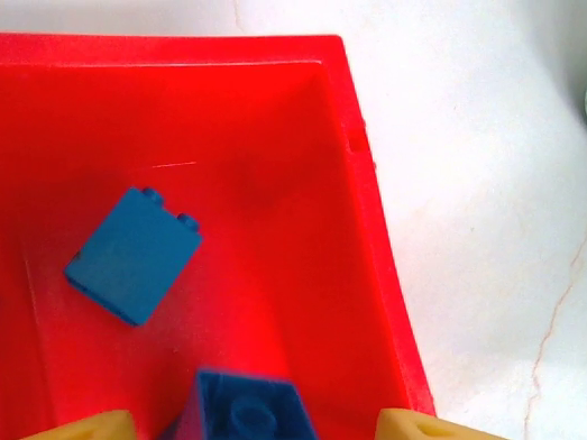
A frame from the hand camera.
To put the blue lego seen at column 126, row 268 dead centre, is aiming the camera a bit more to the right the correct fix? no
From the wrist camera's view, which side of the blue lego seen at column 126, row 268 faces away from the gripper: right or left? left
